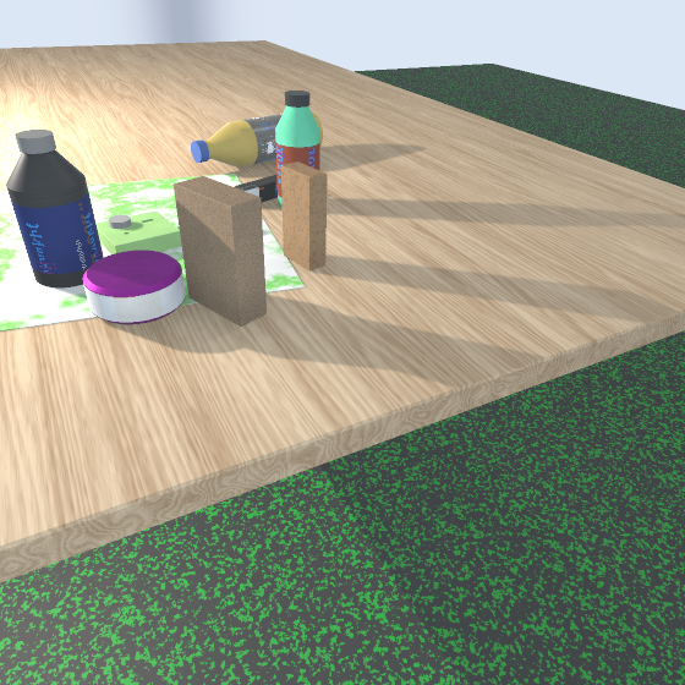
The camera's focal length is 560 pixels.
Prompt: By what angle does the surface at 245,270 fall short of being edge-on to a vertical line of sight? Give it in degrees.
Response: 0 degrees

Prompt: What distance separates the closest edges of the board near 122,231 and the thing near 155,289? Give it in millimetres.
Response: 50 millimetres

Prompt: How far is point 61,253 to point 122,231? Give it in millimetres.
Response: 97 millimetres

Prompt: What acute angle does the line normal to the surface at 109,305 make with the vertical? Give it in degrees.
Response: 90 degrees

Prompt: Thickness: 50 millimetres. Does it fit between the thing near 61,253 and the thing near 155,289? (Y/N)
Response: N

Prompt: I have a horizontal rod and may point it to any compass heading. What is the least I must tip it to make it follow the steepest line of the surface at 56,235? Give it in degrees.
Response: 90 degrees

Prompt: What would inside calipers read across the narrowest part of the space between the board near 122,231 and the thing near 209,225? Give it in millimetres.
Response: 104 millimetres

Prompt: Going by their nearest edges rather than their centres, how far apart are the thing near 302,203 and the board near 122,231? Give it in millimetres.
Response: 115 millimetres

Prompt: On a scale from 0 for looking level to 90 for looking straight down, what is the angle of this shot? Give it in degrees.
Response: 35 degrees

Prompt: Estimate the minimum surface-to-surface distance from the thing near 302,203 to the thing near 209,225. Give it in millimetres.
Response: 88 millimetres

